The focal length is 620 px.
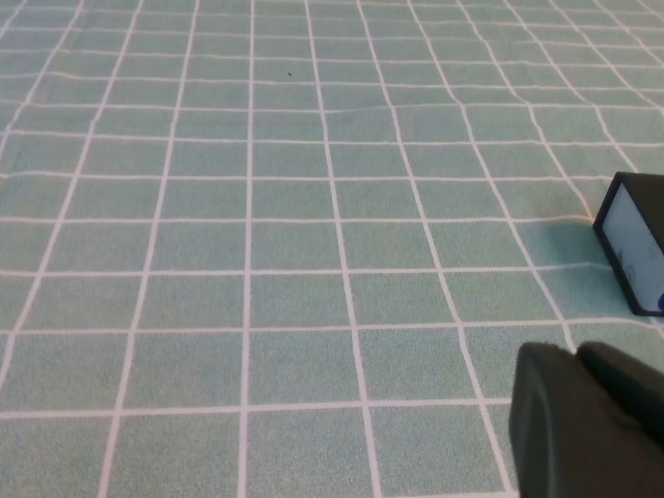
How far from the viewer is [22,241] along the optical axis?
31.8cm

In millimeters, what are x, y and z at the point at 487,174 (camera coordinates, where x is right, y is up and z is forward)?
(98, 51, 386)

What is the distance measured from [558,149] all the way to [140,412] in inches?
12.10

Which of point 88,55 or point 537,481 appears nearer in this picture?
point 537,481

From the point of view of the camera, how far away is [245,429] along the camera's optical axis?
0.799ft

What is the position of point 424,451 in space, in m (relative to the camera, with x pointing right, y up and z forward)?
(0.037, -0.074, 0.240)

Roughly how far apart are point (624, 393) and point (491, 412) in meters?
0.17

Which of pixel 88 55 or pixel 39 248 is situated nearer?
pixel 39 248

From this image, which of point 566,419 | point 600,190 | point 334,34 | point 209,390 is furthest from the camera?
point 334,34

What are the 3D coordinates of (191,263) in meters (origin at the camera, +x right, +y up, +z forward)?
(-0.068, -0.002, 0.313)

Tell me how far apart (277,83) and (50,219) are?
203 millimetres

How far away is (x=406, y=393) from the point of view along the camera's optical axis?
0.26 meters

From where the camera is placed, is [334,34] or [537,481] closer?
[537,481]

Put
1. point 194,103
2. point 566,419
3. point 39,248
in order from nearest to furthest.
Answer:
point 566,419
point 39,248
point 194,103

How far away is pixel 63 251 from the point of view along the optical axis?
0.31 meters

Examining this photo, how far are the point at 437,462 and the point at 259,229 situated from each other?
156 millimetres

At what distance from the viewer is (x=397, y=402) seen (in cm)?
25.6

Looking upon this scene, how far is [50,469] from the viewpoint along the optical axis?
227 mm

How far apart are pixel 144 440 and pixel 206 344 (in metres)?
0.05

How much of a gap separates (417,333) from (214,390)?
9.4 cm

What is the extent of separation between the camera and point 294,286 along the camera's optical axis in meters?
0.30

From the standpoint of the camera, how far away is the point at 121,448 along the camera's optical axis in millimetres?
235

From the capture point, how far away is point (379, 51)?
515mm
